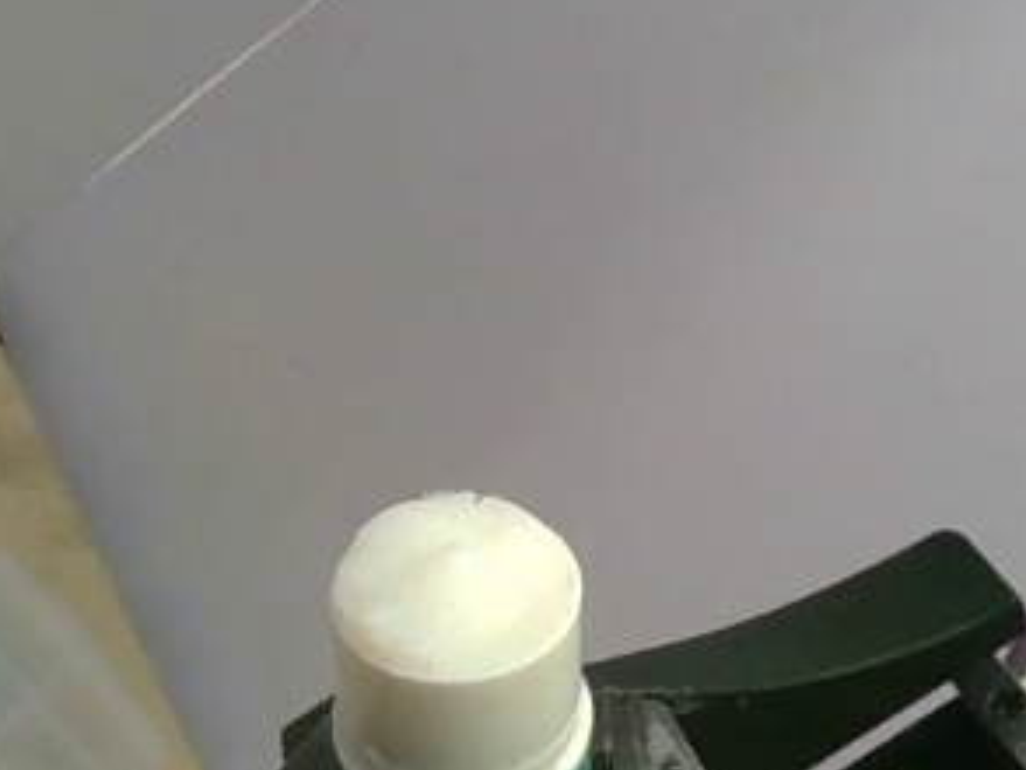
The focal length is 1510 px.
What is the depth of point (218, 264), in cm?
87.8
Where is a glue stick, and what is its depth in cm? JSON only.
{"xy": [460, 715], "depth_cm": 10.3}
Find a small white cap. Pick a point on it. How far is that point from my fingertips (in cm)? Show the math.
Where the fingertips would meet: at (509, 722), depth ~ 14.8 cm
Small white cap: at (460, 593), depth ~ 10.4 cm
Ahead = object depth - fingertip depth = 10.4 - 14.8 = -4.4 cm
Right of the fingertips ~ -0.1 cm
Down from the fingertips ~ -1.6 cm
Distance = sqrt(ahead**2 + right**2 + down**2) = sqrt((-4.4)**2 + (-0.1)**2 + (-1.6)**2) = 4.7 cm
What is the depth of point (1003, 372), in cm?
71.0
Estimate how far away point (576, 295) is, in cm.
79.2
